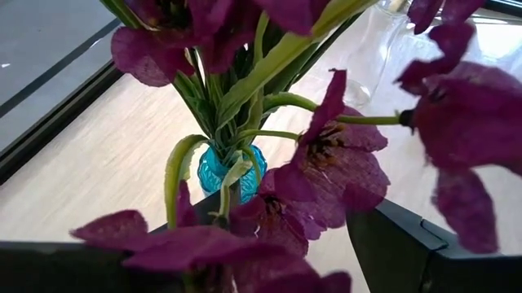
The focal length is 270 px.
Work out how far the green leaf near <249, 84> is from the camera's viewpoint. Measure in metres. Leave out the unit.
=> 0.090
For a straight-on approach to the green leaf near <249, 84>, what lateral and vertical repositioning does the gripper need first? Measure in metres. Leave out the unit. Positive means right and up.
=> [-0.015, 0.045]
